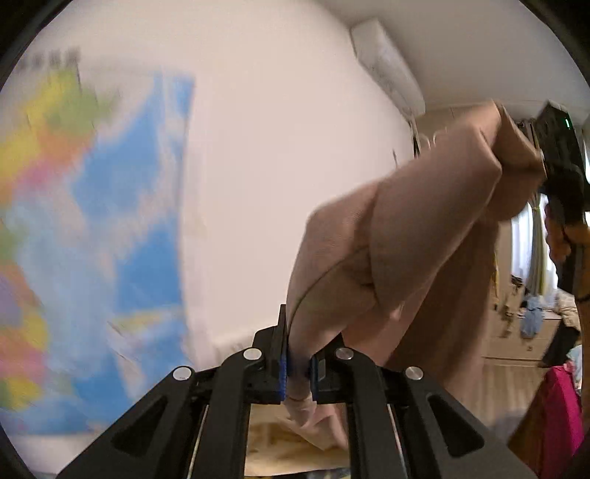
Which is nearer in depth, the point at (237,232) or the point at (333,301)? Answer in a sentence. Comparing the point at (237,232) and the point at (333,301), the smaller distance from the camera belongs to the point at (333,301).
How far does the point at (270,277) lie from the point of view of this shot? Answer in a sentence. From the lens, the point at (270,277) is about 43 cm away.
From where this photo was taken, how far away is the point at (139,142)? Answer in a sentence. The camera sees the point at (139,142) at a depth of 27 cm.
